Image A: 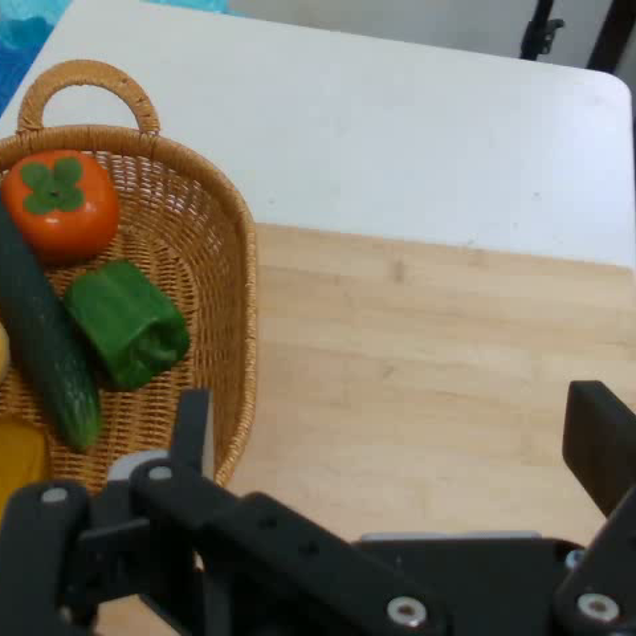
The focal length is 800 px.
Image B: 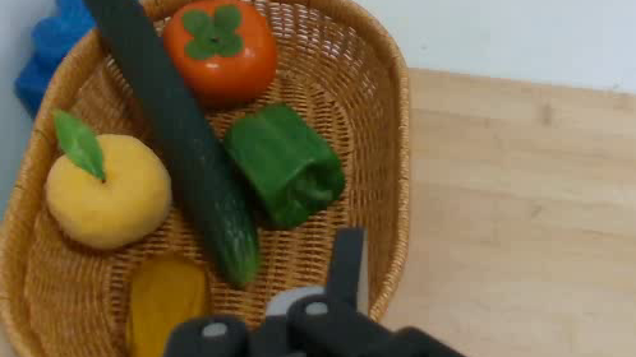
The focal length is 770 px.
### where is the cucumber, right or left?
left

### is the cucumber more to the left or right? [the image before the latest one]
left

